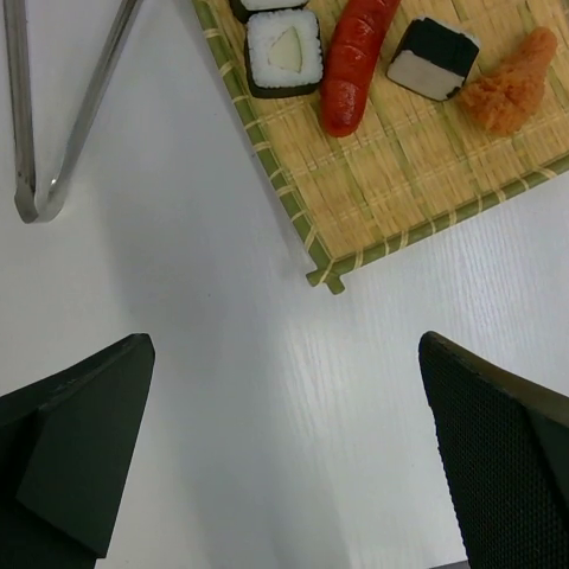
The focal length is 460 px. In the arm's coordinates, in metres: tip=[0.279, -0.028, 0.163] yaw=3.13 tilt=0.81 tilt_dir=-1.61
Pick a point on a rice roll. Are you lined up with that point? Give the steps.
Rice roll: at (281, 48)
Where the gripper would land, going straight down: (278, 300)
Gap right in the picture ~ 0.002 m
Gap up in the picture ~ 0.142 m
Picture right, in the arm's axes = (cos(yaw), sin(yaw)) = (cos(3.13), sin(3.13)) = (-1.000, 0.012)
Picture up, in the arm's axes = (-sin(yaw), cos(yaw)) = (-0.012, -1.000)
Move = gap right * picture right + gap up * picture up = 0.002 * (-1.000, 0.012) + 0.142 * (-0.012, -1.000) = (-0.004, -0.142) m
Goal = tip + move = (0.279, -0.028) + (-0.004, -0.142) = (0.275, -0.170) m
Length of the move = sqrt((-0.004)**2 + (-0.142)**2) = 0.142 m
Lined up (within 0.02 m)? 0.142 >= 0.02, so no
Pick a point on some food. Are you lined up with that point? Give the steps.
Food: at (363, 24)
Where the gripper would land, going straight down: (278, 300)
Gap right in the picture ~ 0.046 m
Gap up in the picture ~ 0.153 m
Picture right, in the arm's axes = (cos(yaw), sin(yaw)) = (cos(3.13), sin(3.13)) = (-1.000, 0.012)
Picture up, in the arm's axes = (-sin(yaw), cos(yaw)) = (-0.012, -1.000)
Move = gap right * picture right + gap up * picture up = 0.046 * (-1.000, 0.012) + 0.153 * (-0.012, -1.000) = (-0.048, -0.152) m
Goal = tip + move = (0.279, -0.028) + (-0.048, -0.152) = (0.231, -0.180) m
Length of the move = sqrt((-0.048)**2 + (-0.152)**2) = 0.159 m
Lined up (within 0.02 m)? 0.159 >= 0.02, so no
